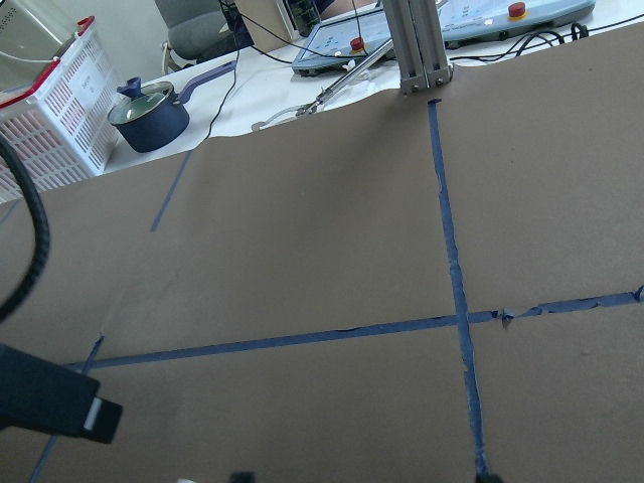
Is the point at x=148, y=243 less than 100 cm away from where the picture was taken? (yes/no)
yes
Please tell me whether the point at x=86, y=387 or the point at x=479, y=460 is farther from the camera.
the point at x=479, y=460
Depth of the point at x=542, y=147 from the viewer in centimetres?
48.7 cm
Between the point at x=317, y=86 and the point at x=318, y=17, which is further from where the shot was taken?
the point at x=318, y=17
